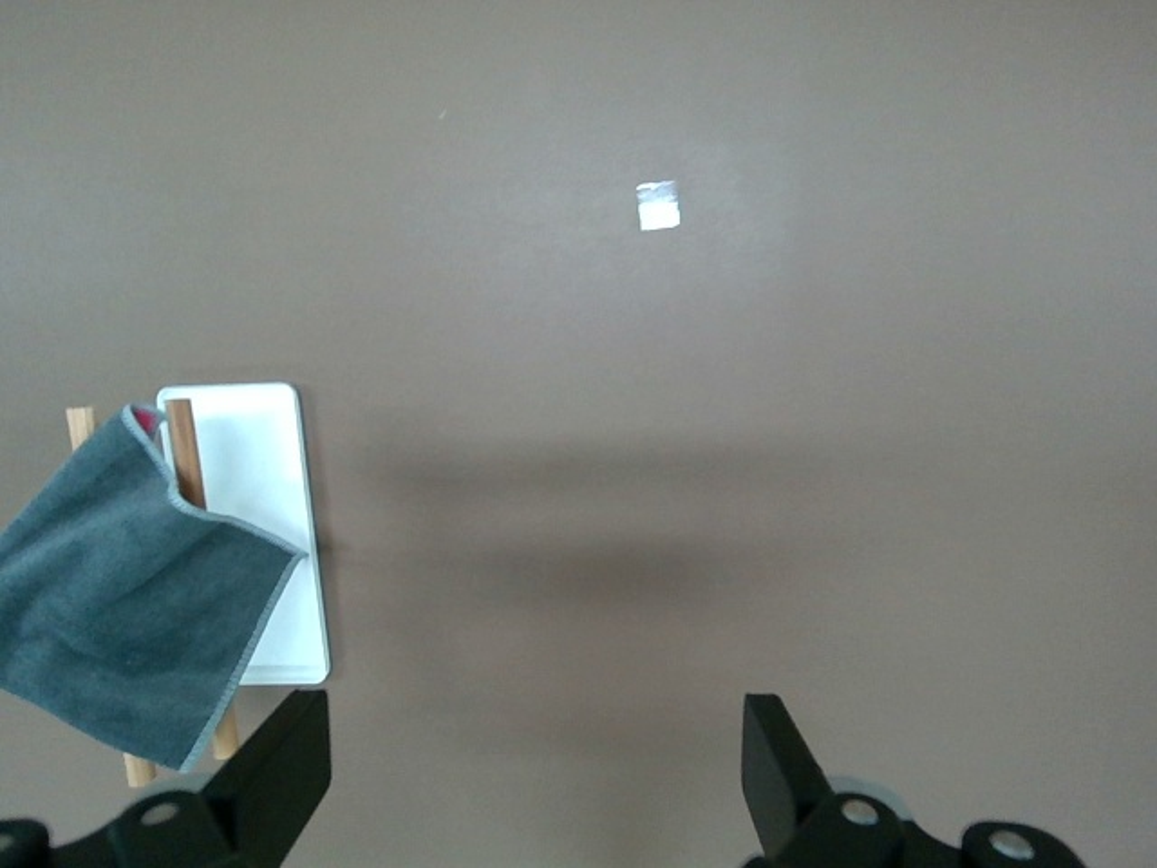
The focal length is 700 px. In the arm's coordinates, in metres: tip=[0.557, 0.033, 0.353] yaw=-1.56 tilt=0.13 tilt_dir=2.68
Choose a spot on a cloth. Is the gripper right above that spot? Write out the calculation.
Cloth: at (138, 595)
Where the gripper would land: (600, 424)
Offset right in the picture ~ -0.271 m
Offset up in the picture ~ -0.075 m
Picture right, in the arm's axes = (cos(yaw), sin(yaw)) = (cos(-1.56), sin(-1.56)) = (0.011, -1.000)
Picture up, in the arm's axes = (-sin(yaw), cos(yaw)) = (1.000, 0.011)
Move = offset right * picture right + offset up * picture up = -0.271 * (0.011, -1.000) + (-0.075) * (1.000, 0.011) = (-0.078, 0.270) m
Target = tip + move = (0.557, 0.033) + (-0.078, 0.270) = (0.479, 0.303) m
Distance to move = sqrt((-0.078)**2 + 0.270**2) = 0.281 m
Lined up (within 0.02 m)? 0.281 >= 0.02, so no
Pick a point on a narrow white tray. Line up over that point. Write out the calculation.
Narrow white tray: at (250, 438)
Where the gripper would land: (600, 424)
Offset right in the picture ~ -0.266 m
Offset up in the picture ~ -0.007 m
Picture right, in the arm's axes = (cos(yaw), sin(yaw)) = (cos(-1.56), sin(-1.56)) = (0.011, -1.000)
Picture up, in the arm's axes = (-sin(yaw), cos(yaw)) = (1.000, 0.011)
Move = offset right * picture right + offset up * picture up = -0.266 * (0.011, -1.000) + (-0.007) * (1.000, 0.011) = (-0.010, 0.266) m
Target = tip + move = (0.557, 0.033) + (-0.010, 0.266) = (0.547, 0.299) m
Distance to move = sqrt((-0.010)**2 + 0.266**2) = 0.266 m
Lined up already (within 0.02 m)? 0.266 >= 0.02, so no
